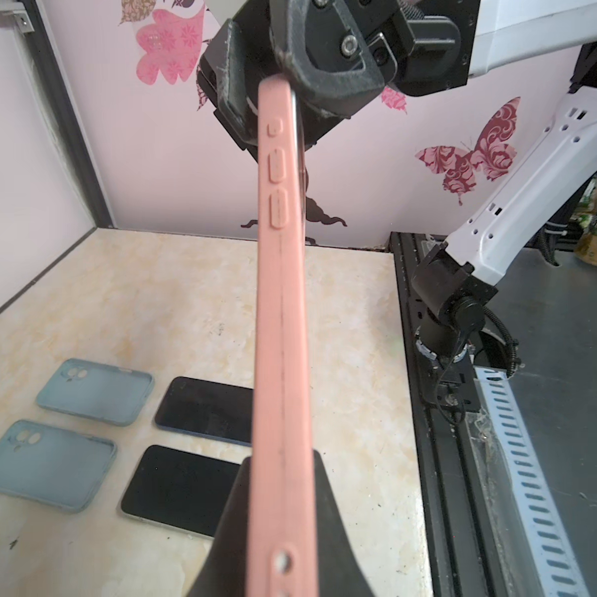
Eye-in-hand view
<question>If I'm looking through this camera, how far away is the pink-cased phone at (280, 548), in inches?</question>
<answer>Around 2.1 inches.</answer>
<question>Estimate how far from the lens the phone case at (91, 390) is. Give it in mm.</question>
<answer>The camera is 469 millimetres from the phone case at (91, 390).</answer>
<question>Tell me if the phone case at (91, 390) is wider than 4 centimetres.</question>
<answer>yes</answer>
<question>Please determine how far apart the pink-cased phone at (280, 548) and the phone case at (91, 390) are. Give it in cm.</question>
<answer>They're about 50.0 centimetres apart.</answer>
